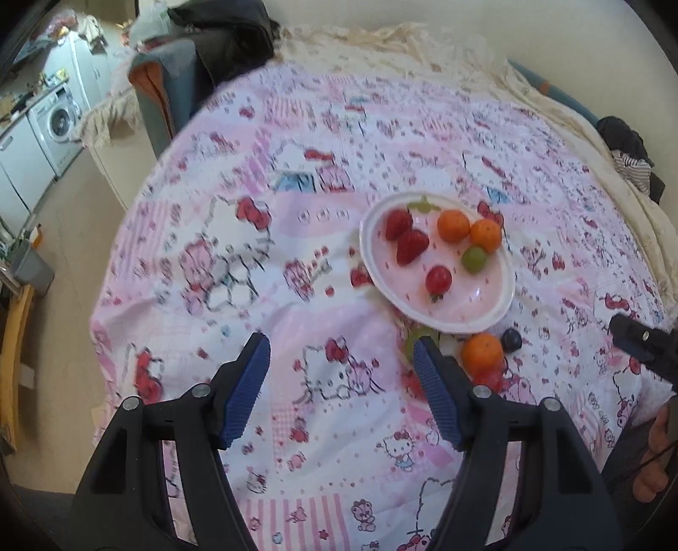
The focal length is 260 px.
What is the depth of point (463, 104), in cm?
59.0
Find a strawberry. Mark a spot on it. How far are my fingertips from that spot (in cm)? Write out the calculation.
Where the fingertips would meet: pixel (340, 339), depth ≈ 13.1 cm
Strawberry: pixel (413, 242), depth ≈ 27.8 cm
Ahead = object depth − fingertip depth = 27.8 − 13.1 = 14.7 cm
Right of the fingertips ≈ 8.0 cm
Down from the fingertips ≈ -6.7 cm
Distance = √(ahead² + right² + down²) = √(14.7² + 8.0² + (-6.7)²) = 18.0 cm
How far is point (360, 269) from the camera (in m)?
0.270
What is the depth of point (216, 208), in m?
0.263
